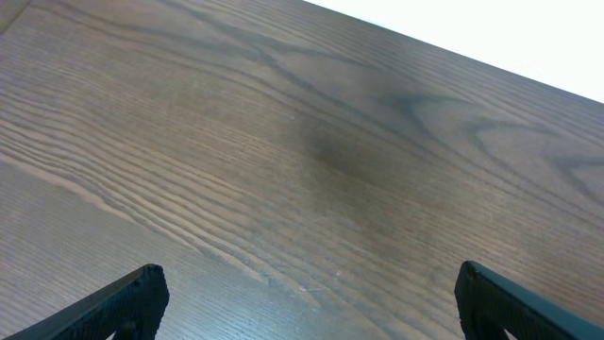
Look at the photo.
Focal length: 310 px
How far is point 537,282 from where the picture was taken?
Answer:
Around 31.3 cm
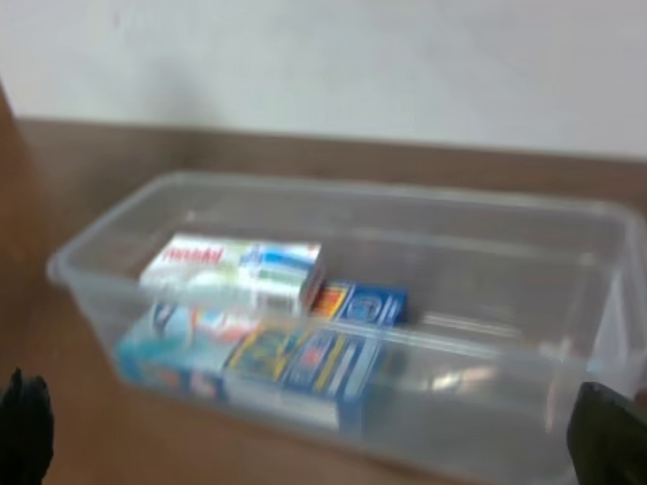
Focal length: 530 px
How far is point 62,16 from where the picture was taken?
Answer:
Around 80.2 cm
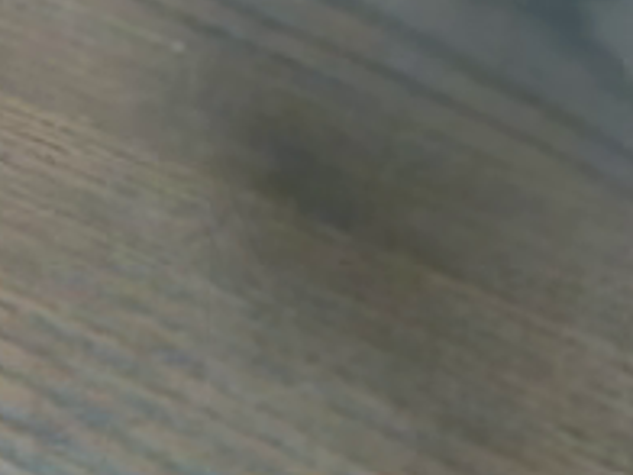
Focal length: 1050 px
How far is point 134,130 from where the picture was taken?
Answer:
Around 34.9 cm
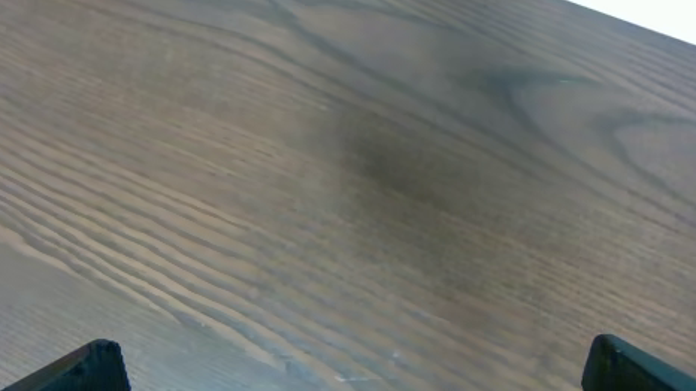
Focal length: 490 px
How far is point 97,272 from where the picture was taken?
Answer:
Around 32.5 cm
